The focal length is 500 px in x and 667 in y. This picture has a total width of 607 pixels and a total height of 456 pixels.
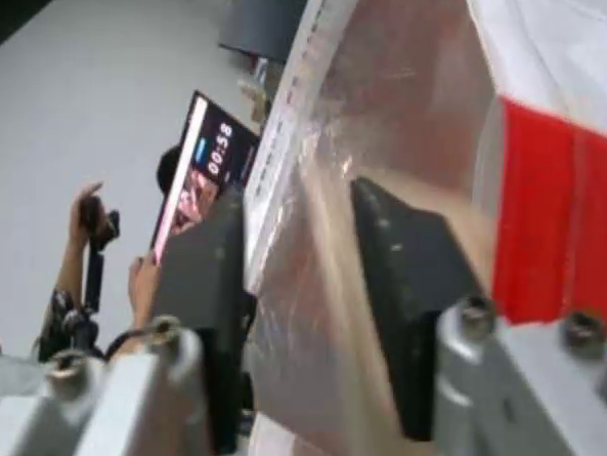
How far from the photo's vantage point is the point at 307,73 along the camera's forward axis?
380mm

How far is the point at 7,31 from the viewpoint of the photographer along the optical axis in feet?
14.305

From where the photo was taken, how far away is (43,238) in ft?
11.144

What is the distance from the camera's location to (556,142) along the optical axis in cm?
14.8

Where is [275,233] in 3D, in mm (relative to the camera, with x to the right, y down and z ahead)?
(-21, 3, 378)

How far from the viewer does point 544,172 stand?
0.145m

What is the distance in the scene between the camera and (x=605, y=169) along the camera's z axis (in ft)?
0.500

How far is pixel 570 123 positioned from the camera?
0.154m

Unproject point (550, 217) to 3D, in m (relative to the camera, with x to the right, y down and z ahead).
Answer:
(0.068, -0.002, 0.144)

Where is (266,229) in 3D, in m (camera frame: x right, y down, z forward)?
(-0.029, 0.000, 0.379)

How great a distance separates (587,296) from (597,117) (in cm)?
5.3

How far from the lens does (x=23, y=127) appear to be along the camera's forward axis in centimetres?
379.3

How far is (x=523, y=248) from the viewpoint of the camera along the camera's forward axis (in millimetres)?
140

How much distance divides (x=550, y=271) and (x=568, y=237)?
0.010 meters
